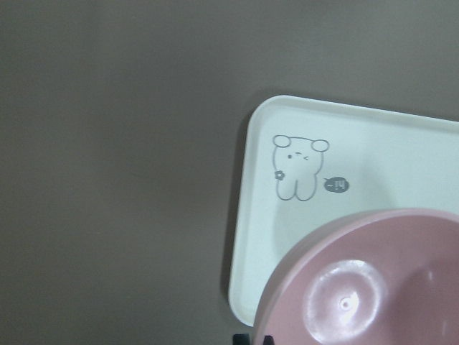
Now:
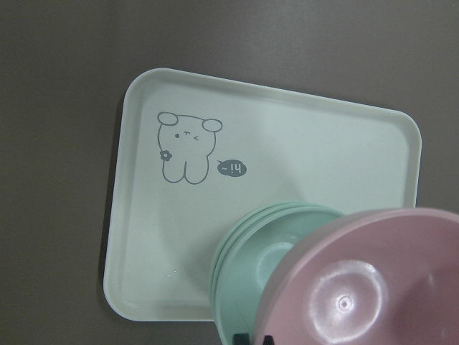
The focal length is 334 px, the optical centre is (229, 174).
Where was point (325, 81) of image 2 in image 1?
[420, 101]
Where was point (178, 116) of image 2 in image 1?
[290, 138]
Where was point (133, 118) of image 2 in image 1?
[253, 142]
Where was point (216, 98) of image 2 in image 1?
[323, 120]
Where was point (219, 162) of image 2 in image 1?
[326, 180]
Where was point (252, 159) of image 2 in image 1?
[354, 176]
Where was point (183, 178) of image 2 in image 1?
[294, 196]
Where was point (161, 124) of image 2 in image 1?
[276, 146]
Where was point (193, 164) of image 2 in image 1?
[303, 183]
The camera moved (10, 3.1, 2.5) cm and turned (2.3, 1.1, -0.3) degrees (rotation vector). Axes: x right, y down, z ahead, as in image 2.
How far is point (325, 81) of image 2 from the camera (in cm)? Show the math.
In image 1: (420, 101)
Lens distortion: small
With the camera's turn undone = (420, 101) rotated by (-2.3, -1.1, 0.3) degrees = (410, 117)
Shift in x = 410 - 325 = 85 px
Pixels from centre = 410 - 229 = 181 px
Depth = (focal length × move right - pixels from centre × move ahead) / shift = (334 × 10 - 181 × 2.5) / 85 = (3340 - 452.5) / 85 = 2887.5 / 85 = 34.0 cm
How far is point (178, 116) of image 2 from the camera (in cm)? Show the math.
In image 1: (290, 138)
Lens distortion: small
With the camera's turn undone = (290, 138) rotated by (-2.3, -1.1, 0.3) degrees = (283, 152)
Shift in x = 283 - 178 = 105 px
Pixels from centre = 283 - 229 = 54 px
Depth = (focal length × move right - pixels from centre × move ahead) / shift = (334 × 10 - 54 × 2.5) / 105 = (3340 - 135) / 105 = 3205 / 105 = 30.5 cm
